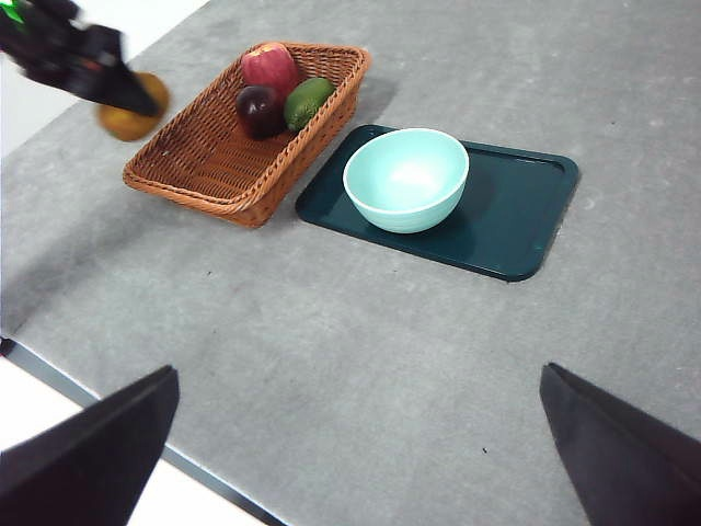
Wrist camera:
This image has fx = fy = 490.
Operator: Report the point-to-point distance between the point at (110,388) and the point at (315,447). In mm, please.
Robot: The estimated distance from the point at (315,447) to the point at (110,388) is 209 mm.
Operator: Which object lies further away from the lens, the point at (315,447) or the point at (115,322)?
Robot: Of the point at (315,447) and the point at (115,322), the one sitting further away is the point at (115,322).
Operator: Give me the range from the camera to the point at (110,388). In mm, please.
Robot: In camera coordinates, the point at (110,388) has a depth of 452 mm.
Operator: Camera distance of the point at (302,393)? In mm, please.
Robot: The camera sees the point at (302,393) at a depth of 408 mm.
Operator: how far away is the point at (13,301) from the camera in this shot
In mm, please.
Robot: The point at (13,301) appears at a camera distance of 551 mm.
